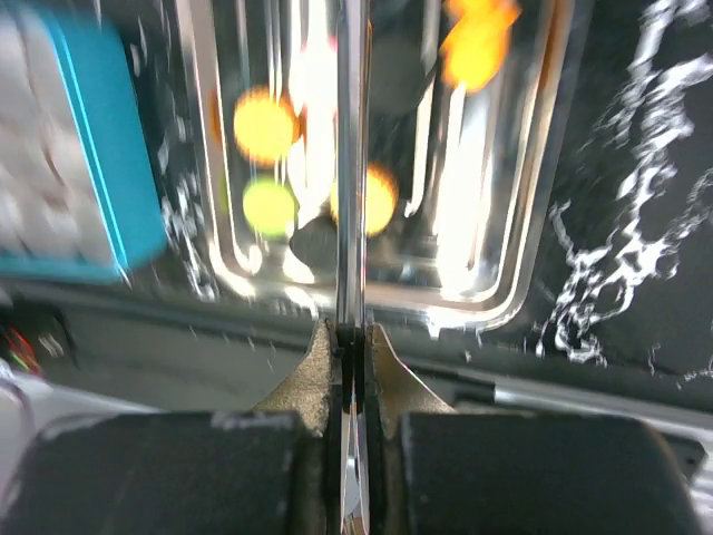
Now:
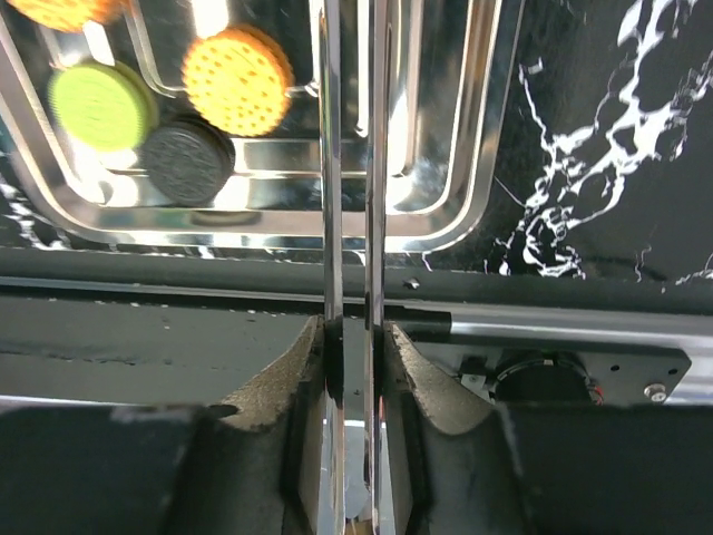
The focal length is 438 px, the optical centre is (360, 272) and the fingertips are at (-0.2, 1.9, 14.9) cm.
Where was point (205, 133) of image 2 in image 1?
[335, 229]
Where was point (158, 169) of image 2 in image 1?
[299, 250]
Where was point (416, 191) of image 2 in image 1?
[476, 282]
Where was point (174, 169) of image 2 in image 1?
[309, 250]
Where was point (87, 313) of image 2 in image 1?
[216, 347]
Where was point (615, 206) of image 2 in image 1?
[627, 309]
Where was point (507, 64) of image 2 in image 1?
[544, 204]
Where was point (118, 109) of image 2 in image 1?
[281, 212]
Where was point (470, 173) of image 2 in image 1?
[515, 273]
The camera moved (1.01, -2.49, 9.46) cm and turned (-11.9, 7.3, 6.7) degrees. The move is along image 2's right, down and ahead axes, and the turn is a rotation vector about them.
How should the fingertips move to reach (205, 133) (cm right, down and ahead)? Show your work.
Same point in image 1: (335, 229)
Lens distortion: small
Without the rotation = (335, 229) rotated by (11.9, -7.3, -6.7) degrees = (265, 139)
Disparity in x = 265 − 205 = 60 px
Pixels from centre = 265 − 360 = -95 px
Depth = (focal length × move right − pixels from centre × move ahead) / disparity = (438 × 1.01 − (-95) × 9.46) / 60 = (442.38 − (-898.7)) / 60 = 1341.08 / 60 = 22.4 cm
Right of the camera = (x − centre x) × depth / focal length = (205 − 360) × 22.4 / 438 = -7.9 cm
Down from the camera = (y − centre y) × depth / focal length = (133 − 272) × 22.4 / 438 = -7.1 cm
From the fingertips = (right, down, depth) − fingertips = (-7.9, -7.1, 22.4) − (-0.2, 1.9, 14.9) = (-7.7, -9.0, 7.5) cm
Between the fingers? no
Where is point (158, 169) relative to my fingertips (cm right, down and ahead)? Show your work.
Same point in image 1: (299, 250)
Lens distortion: small
Without the rotation = (299, 250) rotated by (11.9, -7.3, -6.7) degrees = (230, 166)
Disparity in x = 230 − 158 = 72 px
Pixels from centre = 230 − 360 = -130 px
Depth = (focal length × move right − pixels from centre × move ahead) / disparity = (438 × 1.01 − (-130) × 9.46) / 72 = (442.38 − (-1229.8)) / 72 = 1672.18 / 72 = 23.2 cm
Right of the camera = (x − centre x) × depth / focal length = (158 − 360) × 23.2 / 438 = -10.7 cm
Down from the camera = (y − centre y) × depth / focal length = (169 − 272) × 23.2 / 438 = -5.5 cm
From the fingertips = (right, down, depth) − fingertips = (-10.7, -5.5, 23.2) − (-0.2, 1.9, 14.9) = (-10.5, -7.4, 8.3) cm
Between the fingers? no
